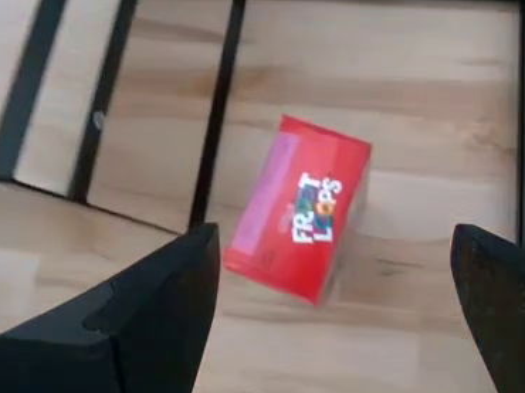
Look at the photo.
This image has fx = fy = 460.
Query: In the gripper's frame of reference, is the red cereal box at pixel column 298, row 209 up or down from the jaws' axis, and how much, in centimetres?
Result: 2.5 centimetres down.
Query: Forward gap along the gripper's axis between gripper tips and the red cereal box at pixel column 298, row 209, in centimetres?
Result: About 7.2 centimetres.
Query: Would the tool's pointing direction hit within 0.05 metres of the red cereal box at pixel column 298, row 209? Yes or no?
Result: Yes
